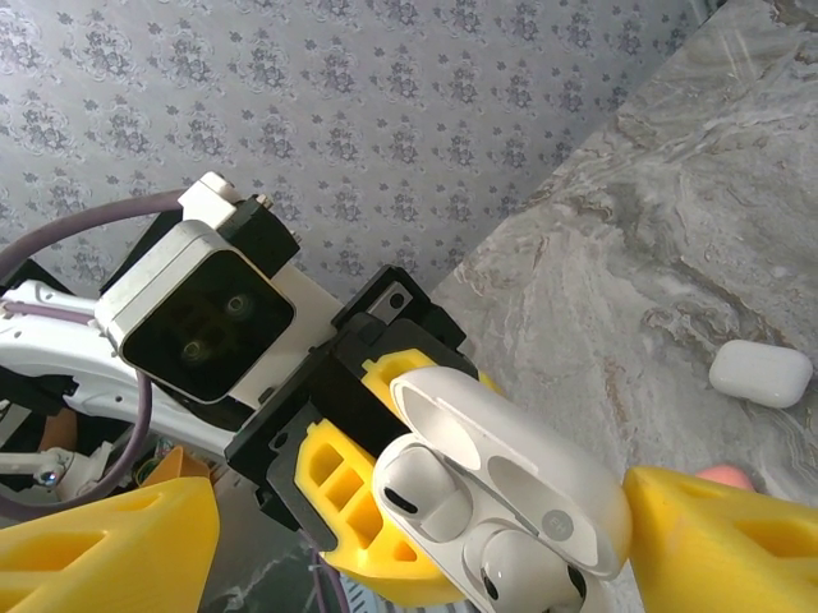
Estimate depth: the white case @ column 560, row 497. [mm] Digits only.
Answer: 88
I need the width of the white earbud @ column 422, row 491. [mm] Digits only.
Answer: 14
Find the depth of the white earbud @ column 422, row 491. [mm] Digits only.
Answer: 108
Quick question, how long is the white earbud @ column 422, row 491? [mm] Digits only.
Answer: 21
